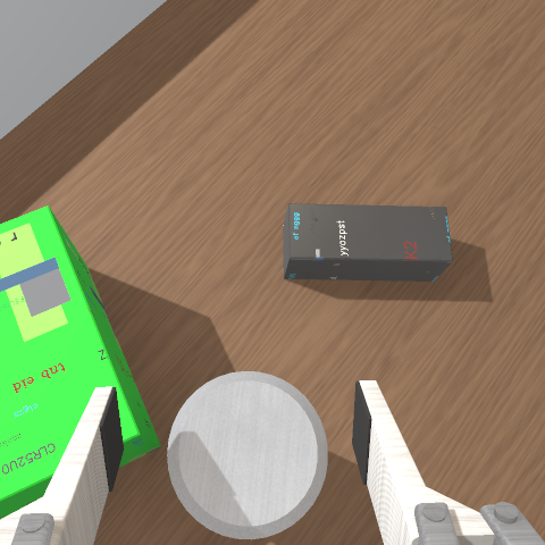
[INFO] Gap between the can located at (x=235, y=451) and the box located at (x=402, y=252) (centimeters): 8 cm
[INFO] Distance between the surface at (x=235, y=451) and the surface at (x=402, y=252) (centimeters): 18 cm
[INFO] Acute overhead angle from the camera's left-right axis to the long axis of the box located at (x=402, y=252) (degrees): 0°
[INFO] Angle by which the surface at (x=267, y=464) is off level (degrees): 0°
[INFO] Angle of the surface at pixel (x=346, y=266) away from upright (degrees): 0°
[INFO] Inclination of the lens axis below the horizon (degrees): 69°
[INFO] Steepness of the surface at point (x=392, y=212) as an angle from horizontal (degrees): 1°
